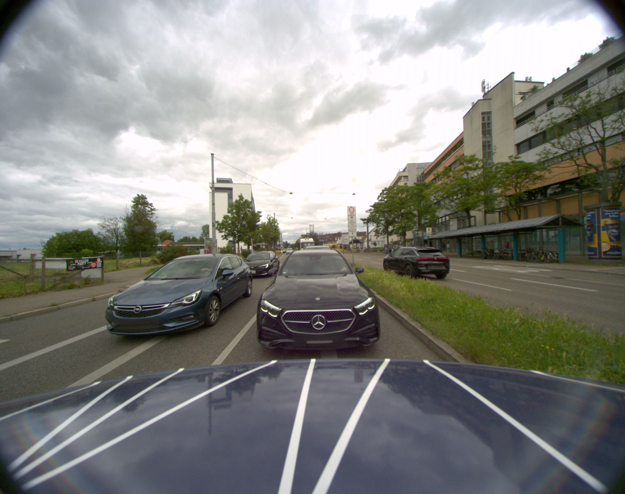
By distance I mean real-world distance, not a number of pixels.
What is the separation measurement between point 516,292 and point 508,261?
16173 millimetres

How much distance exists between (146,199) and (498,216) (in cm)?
7125

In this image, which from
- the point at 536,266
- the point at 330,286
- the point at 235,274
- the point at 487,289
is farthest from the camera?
the point at 536,266

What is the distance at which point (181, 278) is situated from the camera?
6.08 metres

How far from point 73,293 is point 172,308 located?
861 cm

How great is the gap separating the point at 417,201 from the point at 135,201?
59648 millimetres

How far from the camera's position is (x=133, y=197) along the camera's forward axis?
50102mm

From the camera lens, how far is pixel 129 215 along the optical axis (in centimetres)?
4763

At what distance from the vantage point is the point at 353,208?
14.4m

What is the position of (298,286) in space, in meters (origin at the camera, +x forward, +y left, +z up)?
(4.05, 0.29, -0.68)

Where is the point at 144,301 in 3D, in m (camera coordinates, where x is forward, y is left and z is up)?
(3.79, 2.93, -0.90)

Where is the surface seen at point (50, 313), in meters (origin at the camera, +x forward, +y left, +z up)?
(6.07, 7.27, -1.78)

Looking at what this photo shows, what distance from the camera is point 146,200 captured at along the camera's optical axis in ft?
176

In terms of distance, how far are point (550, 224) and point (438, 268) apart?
1782 centimetres

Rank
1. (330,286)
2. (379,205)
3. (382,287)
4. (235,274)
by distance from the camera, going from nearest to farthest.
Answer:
1. (330,286)
2. (235,274)
3. (382,287)
4. (379,205)

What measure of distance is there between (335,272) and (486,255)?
24866mm

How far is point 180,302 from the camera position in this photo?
3883mm

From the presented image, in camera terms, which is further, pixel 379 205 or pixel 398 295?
pixel 379 205

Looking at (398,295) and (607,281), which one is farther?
(607,281)

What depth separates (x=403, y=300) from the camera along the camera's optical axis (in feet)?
16.7

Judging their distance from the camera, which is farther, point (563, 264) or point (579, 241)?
point (579, 241)

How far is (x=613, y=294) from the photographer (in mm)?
7889

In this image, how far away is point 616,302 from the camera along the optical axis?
6757mm
